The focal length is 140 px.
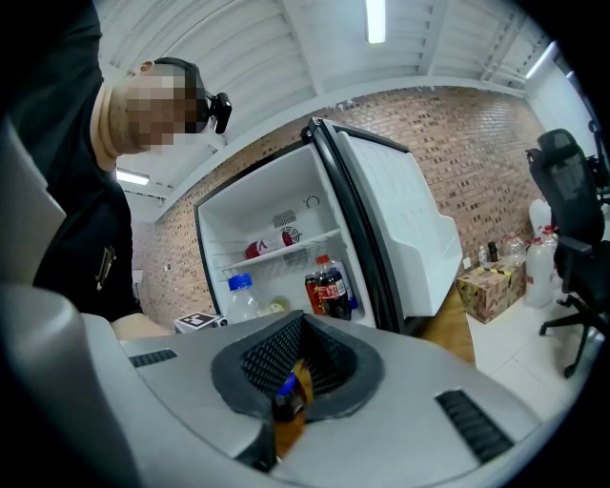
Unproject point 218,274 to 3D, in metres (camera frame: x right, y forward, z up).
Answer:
(-0.261, 0.398, -0.101)

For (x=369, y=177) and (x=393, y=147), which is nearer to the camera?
(x=369, y=177)

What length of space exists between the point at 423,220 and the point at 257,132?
2.04 metres

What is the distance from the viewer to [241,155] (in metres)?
1.61

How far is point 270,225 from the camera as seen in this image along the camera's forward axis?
0.55 meters

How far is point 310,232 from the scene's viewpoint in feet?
1.69

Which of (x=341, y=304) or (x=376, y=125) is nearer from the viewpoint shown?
(x=341, y=304)

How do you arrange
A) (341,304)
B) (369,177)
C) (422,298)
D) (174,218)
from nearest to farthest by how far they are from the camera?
(422,298)
(369,177)
(341,304)
(174,218)

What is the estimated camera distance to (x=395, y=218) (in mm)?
275

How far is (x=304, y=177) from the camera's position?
1.403 feet

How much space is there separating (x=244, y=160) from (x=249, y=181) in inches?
63.56

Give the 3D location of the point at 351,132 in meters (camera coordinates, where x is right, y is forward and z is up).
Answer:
(0.112, 0.283, 0.261)

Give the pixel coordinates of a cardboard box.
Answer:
(491, 285)

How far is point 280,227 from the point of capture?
0.54m

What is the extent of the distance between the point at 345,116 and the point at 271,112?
105.0 cm

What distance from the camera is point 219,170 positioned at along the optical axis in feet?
5.63

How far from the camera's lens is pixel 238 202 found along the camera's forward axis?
45.0cm

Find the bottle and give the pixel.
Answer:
(240, 297)

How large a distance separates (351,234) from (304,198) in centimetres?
29.6
